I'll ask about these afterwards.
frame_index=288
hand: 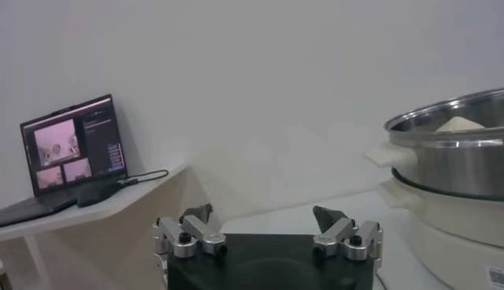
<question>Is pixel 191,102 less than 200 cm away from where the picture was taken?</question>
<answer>yes</answer>
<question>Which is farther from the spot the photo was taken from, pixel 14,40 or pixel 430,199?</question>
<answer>pixel 14,40</answer>
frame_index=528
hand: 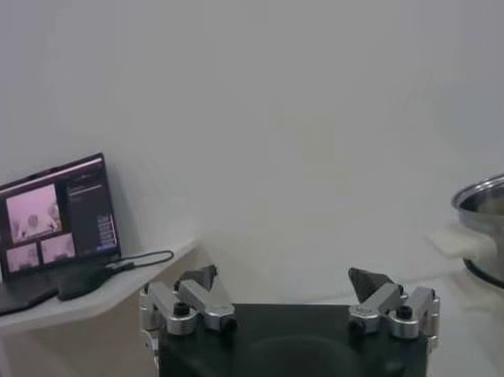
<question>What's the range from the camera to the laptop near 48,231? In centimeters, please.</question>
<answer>86.7 cm</answer>
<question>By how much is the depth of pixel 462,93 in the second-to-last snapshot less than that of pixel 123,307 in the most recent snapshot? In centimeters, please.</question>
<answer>21.2 cm</answer>
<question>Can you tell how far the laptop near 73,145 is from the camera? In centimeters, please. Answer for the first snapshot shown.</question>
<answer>81.6 cm</answer>
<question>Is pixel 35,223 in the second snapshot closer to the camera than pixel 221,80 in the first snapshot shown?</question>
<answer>no</answer>
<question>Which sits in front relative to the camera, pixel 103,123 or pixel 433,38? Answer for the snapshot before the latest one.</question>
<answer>pixel 433,38</answer>
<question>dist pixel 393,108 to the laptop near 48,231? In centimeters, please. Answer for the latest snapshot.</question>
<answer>86.5 cm</answer>
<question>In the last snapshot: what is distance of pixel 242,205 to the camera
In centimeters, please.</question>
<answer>77.6 cm</answer>
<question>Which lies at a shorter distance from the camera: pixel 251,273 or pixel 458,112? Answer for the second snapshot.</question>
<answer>pixel 458,112</answer>
